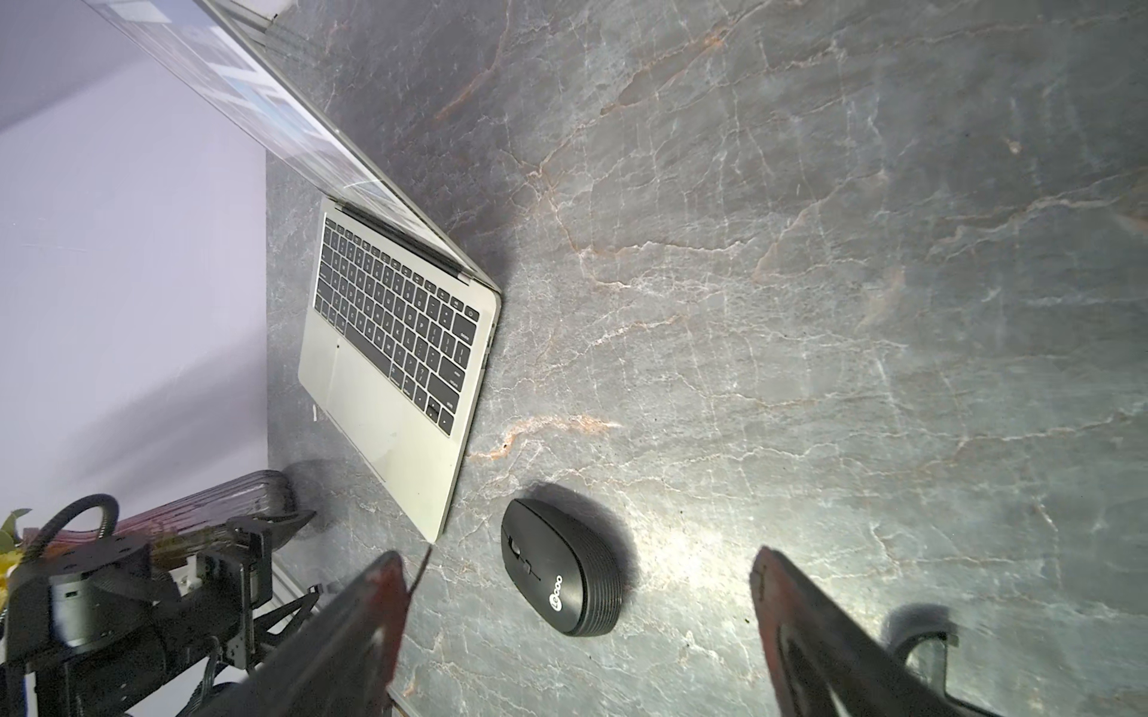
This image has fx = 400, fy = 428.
Input: If a portrait-mode effect kept the foreground crisp and blurred the background, which of the laptop or the black mouse would end up sharper?
Output: The black mouse.
Input: Towing the black mouse and the laptop away from the lens together, is the laptop the trailing one?
Output: No.
Input: Counting pixel rows from the top of the image, which of the black mouse or the laptop has the lower row index?
Output: The laptop.
Input: In a y-up frame laid over the photo, is the y component of the offset vector from the laptop toward the black mouse positive or negative?
Output: Negative.
